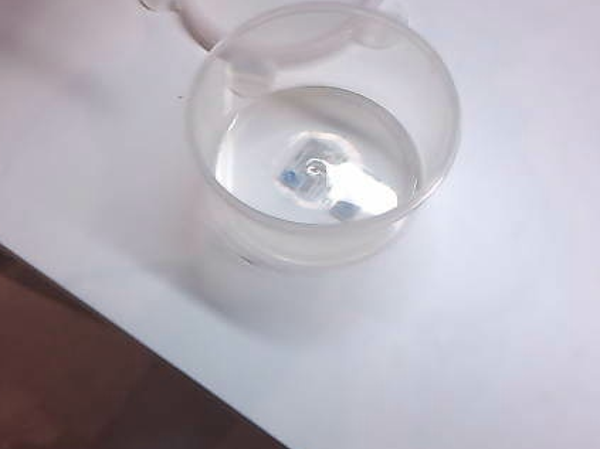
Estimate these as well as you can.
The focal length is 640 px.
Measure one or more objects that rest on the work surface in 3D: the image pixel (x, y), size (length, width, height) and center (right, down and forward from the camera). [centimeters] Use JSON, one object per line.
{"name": "clear plastic container", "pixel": [317, 129], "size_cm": [16.0, 14.8, 8.0], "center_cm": [1.4, -5.5, 40.1]}

